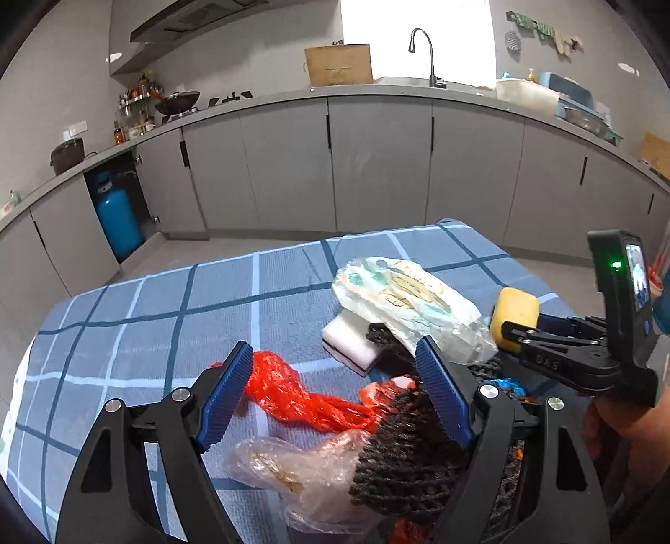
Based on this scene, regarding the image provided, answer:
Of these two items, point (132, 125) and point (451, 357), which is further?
point (132, 125)

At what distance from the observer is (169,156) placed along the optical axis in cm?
115.3

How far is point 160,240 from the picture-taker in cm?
154.8

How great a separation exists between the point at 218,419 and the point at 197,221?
5.248 feet

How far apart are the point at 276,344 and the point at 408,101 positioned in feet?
3.290

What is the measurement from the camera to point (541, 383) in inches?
7.01

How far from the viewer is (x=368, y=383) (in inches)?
8.29

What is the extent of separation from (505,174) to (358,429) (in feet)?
3.853

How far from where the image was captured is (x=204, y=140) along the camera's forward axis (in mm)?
1077

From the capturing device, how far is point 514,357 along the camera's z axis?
209mm

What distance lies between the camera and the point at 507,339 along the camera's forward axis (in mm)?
201

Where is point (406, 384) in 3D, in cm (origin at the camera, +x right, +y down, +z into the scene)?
(5.4, 7.9, 16.9)

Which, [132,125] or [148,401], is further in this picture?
[132,125]

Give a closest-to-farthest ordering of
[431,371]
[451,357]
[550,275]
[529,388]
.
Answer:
[431,371]
[451,357]
[529,388]
[550,275]

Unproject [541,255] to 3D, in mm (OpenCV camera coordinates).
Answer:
(1122, -101, 1047)

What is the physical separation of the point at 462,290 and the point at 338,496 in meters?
0.271

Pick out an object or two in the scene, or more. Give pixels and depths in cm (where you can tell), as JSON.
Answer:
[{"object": "dark knitted mat", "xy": [411, 452], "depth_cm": 10.8}, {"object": "twisted red plastic bag", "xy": [293, 393], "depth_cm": 16.7}, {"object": "printed plastic wrapper", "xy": [411, 301], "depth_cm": 18.7}, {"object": "white sponge block", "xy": [356, 339], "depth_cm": 21.7}, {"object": "clear crumpled bag", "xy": [293, 465]}]

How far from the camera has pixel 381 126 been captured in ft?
2.979
